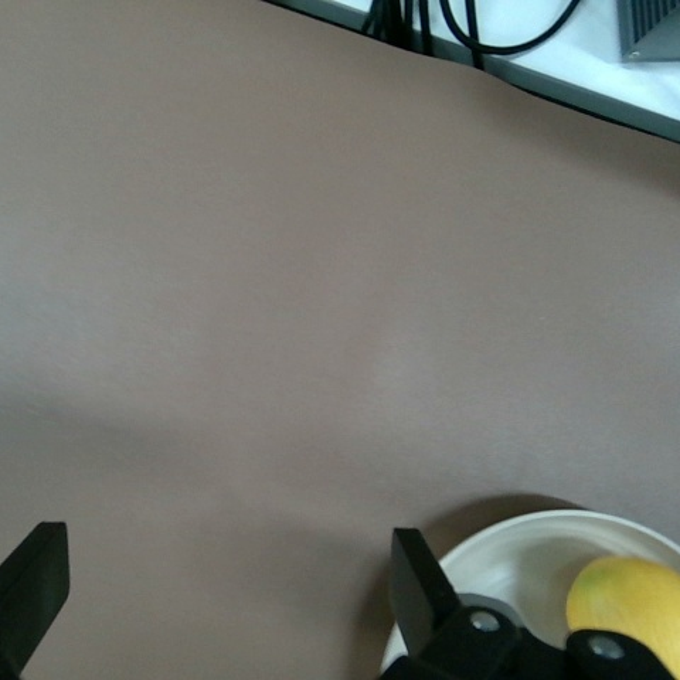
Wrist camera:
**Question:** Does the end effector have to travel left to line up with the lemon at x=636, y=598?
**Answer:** no

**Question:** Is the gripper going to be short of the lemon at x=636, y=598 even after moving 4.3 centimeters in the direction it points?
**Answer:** yes

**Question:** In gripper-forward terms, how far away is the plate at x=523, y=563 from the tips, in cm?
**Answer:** 12.4 centimeters

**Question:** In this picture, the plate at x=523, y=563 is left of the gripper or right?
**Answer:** right

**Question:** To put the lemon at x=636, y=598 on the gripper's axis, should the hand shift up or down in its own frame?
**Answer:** down

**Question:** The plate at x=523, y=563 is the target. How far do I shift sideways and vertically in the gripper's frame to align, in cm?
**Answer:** 14.9 centimeters right and 6.6 centimeters down

